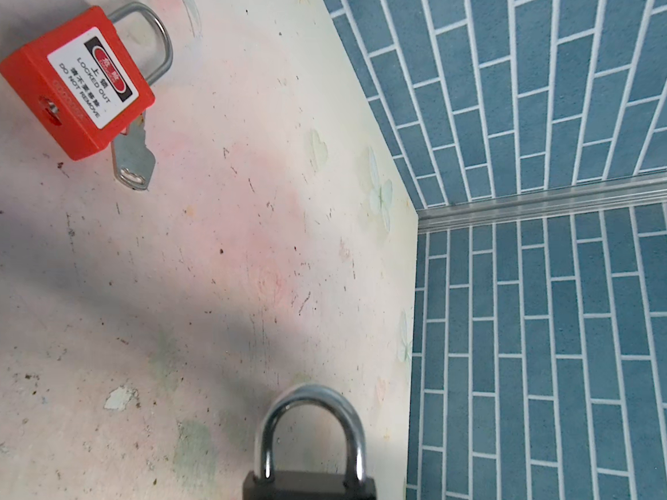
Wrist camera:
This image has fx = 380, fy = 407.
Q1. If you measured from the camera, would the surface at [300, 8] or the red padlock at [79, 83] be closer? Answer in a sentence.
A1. Of the surface at [300, 8] and the red padlock at [79, 83], nearest the camera position is the red padlock at [79, 83].

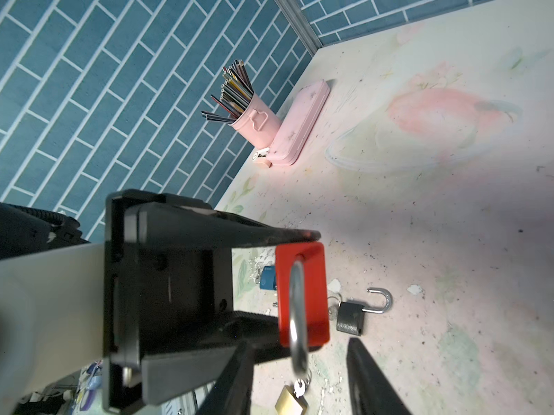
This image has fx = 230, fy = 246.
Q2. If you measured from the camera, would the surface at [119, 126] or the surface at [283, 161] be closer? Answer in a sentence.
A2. Of the surface at [119, 126] and the surface at [283, 161], nearest the camera position is the surface at [283, 161].

